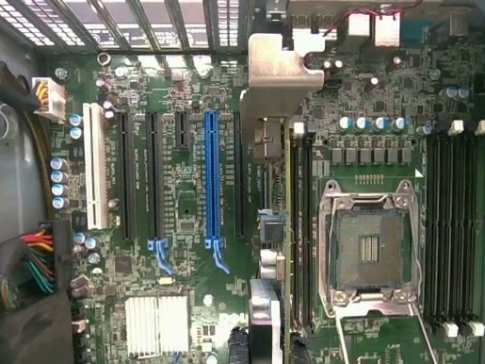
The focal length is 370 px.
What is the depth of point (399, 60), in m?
0.26
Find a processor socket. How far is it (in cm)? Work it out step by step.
Position in the image: (369, 247)
Edges: (367, 193), (370, 310)
Apparent size = sqrt((370 - 367)**2 + (310 - 193)**2) = 117 px
Actual size ~ 8.6 cm
Distance = focal length * actual size / apparent size = 370 * 8.6 / 117 = 27.2 cm
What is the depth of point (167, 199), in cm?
26.9
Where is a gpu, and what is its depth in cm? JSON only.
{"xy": [266, 350], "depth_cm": 13.0}
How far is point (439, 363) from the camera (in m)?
0.29
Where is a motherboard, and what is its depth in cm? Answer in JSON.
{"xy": [185, 237], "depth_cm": 27.2}
